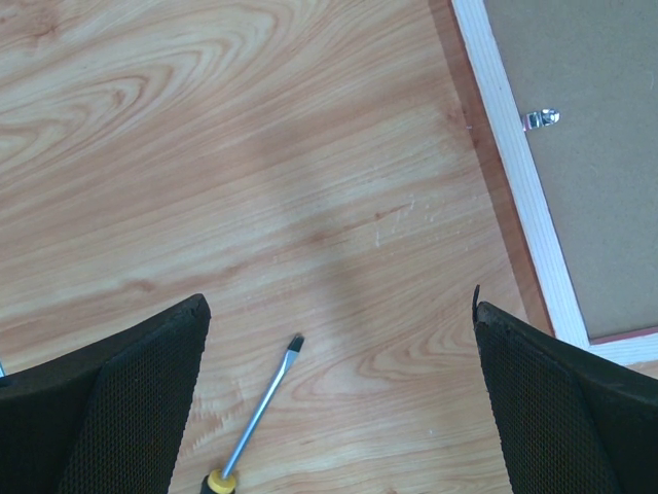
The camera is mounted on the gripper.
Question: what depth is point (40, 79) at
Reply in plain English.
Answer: 0.27m.

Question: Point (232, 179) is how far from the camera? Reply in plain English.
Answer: It's roughly 0.26m from the lens.

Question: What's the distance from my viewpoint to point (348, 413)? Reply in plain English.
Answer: 0.26m, roughly.

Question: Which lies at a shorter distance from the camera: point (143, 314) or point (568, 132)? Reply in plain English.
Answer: Looks like point (568, 132).

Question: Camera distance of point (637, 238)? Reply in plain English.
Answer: Roughly 0.24m.

